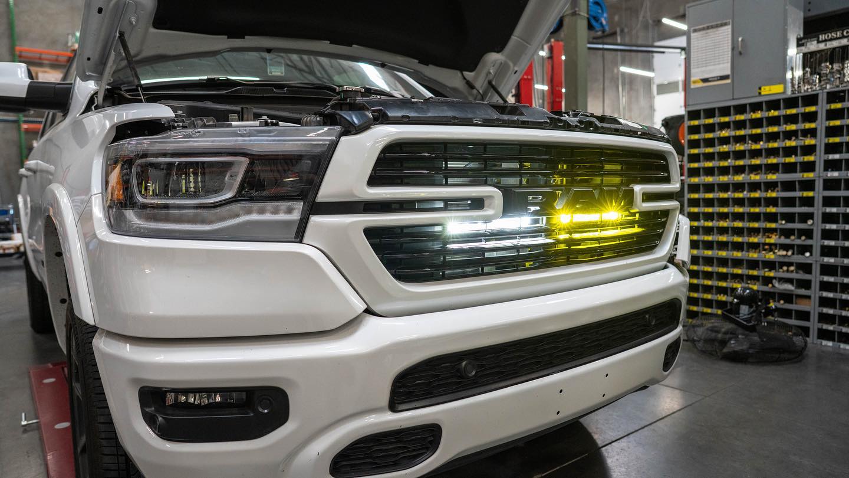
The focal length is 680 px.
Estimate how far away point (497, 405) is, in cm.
169.9
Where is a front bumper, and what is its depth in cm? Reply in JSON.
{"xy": [366, 376], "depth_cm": 152.2}
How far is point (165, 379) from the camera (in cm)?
146.4
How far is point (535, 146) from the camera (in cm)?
183.4
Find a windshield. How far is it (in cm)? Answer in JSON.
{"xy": [283, 71], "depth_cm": 287.8}
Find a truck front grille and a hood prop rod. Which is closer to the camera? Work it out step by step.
Truck front grille: pixel (523, 208), depth ≈ 181.6 cm
Hood prop rod: pixel (131, 64), depth ≈ 216.1 cm
Comparison: 181.6 < 216.1
Closer: truck front grille
